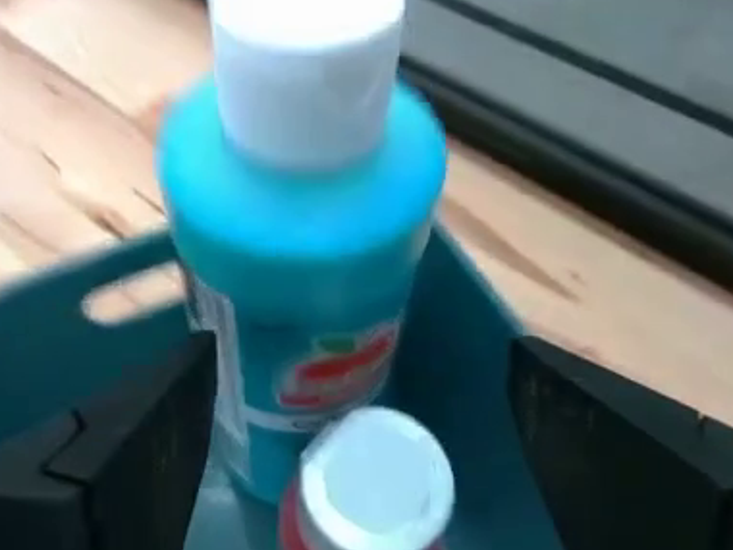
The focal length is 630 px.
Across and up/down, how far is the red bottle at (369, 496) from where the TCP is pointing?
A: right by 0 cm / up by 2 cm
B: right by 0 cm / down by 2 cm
B
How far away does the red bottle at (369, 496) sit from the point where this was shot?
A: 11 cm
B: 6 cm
A
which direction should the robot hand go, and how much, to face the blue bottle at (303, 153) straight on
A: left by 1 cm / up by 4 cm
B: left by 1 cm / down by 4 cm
A
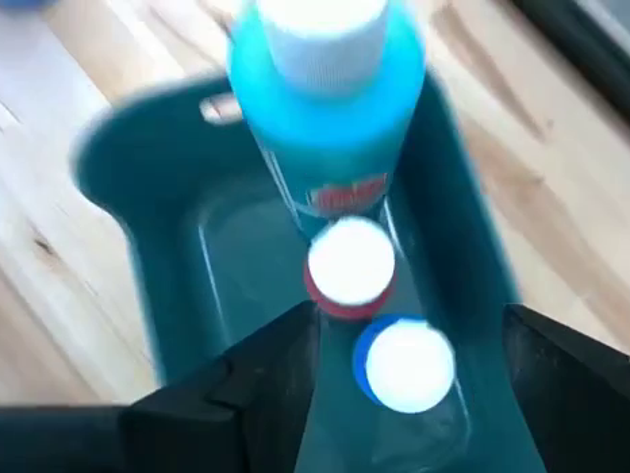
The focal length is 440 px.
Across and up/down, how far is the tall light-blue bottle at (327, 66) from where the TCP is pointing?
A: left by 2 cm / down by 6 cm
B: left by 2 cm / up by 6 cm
B
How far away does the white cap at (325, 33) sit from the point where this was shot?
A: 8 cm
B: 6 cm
A
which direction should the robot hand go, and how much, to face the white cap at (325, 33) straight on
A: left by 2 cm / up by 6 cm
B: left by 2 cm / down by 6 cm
A
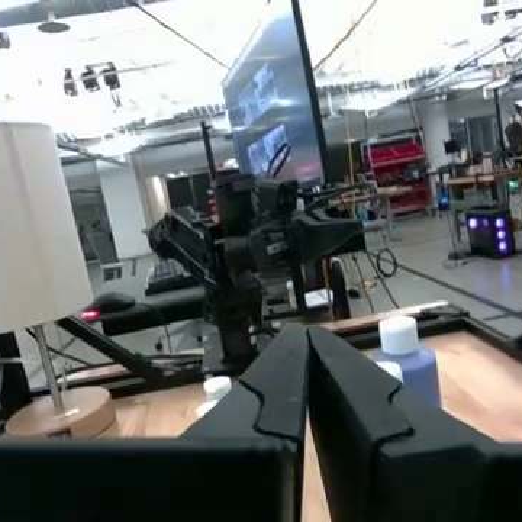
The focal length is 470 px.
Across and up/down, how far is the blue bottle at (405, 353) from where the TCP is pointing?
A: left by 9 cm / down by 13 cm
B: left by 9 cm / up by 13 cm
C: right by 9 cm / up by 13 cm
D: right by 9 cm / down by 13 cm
D
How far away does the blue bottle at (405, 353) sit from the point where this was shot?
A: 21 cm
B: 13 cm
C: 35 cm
C
